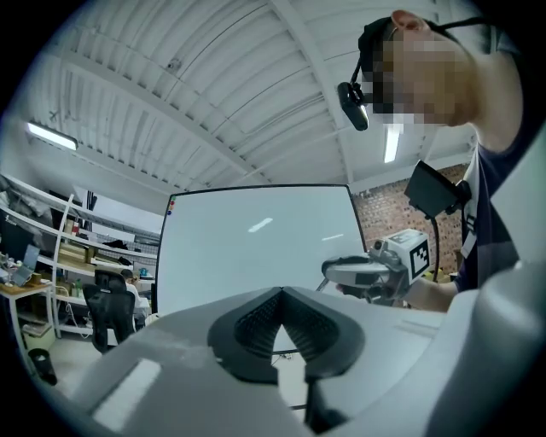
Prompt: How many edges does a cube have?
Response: Twelve edges

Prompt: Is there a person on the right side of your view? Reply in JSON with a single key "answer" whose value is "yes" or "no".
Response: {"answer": "yes"}

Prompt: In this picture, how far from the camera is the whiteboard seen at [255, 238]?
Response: 626 mm

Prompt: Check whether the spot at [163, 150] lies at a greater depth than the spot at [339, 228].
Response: Yes

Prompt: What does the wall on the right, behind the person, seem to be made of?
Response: It seems to be made of brick.

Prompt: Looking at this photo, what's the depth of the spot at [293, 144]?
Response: 1679 mm

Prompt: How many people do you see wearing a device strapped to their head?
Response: Just one

